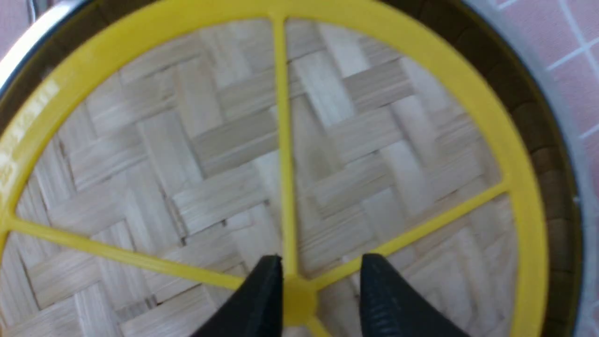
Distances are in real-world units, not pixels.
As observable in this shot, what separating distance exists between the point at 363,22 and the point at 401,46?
0.017 m

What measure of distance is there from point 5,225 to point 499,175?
0.171 meters

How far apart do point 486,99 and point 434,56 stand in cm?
2.5

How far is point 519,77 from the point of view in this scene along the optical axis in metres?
0.167

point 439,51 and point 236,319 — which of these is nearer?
point 236,319

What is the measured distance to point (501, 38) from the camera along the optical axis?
163 millimetres

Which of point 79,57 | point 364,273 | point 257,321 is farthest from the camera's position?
point 79,57

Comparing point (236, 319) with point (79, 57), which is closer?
point (236, 319)

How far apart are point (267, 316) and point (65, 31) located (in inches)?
5.08

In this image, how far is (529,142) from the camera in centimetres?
17.1

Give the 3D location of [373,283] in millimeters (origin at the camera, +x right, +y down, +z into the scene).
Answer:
(15, 25, 100)

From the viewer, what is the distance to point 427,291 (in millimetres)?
151

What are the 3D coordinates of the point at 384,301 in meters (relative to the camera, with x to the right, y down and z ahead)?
(0.016, 0.027, 0.091)

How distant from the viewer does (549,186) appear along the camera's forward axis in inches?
6.73

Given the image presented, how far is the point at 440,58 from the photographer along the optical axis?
15.7 centimetres

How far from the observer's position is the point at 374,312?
101 mm

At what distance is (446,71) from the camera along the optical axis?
15.8cm
